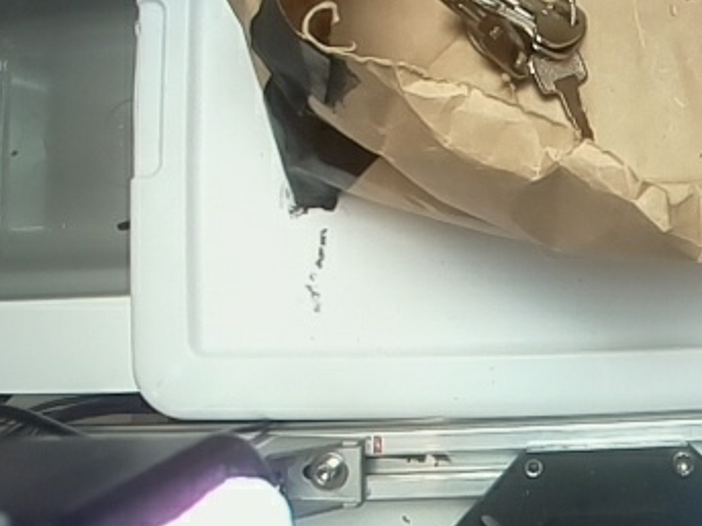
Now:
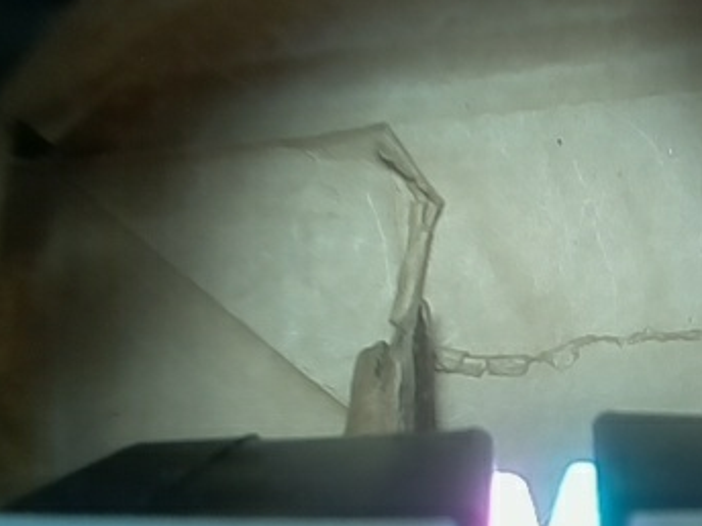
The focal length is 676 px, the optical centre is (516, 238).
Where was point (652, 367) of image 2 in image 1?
out of view
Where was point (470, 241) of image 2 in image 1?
out of view
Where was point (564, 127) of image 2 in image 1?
out of view
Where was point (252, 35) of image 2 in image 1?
out of view
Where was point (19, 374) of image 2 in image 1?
out of view
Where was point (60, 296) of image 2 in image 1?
out of view
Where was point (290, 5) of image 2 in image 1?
out of view
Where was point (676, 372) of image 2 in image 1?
[648, 0]
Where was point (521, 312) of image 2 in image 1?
out of view
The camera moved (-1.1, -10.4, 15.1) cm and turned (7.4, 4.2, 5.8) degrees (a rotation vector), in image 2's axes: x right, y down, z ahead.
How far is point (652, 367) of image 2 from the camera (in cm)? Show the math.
Same point in image 1: out of view, so can't triangulate
Depth ≈ 16.4 cm
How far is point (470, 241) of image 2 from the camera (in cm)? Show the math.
Same point in image 1: out of view, so can't triangulate
Depth ≈ 16.7 cm
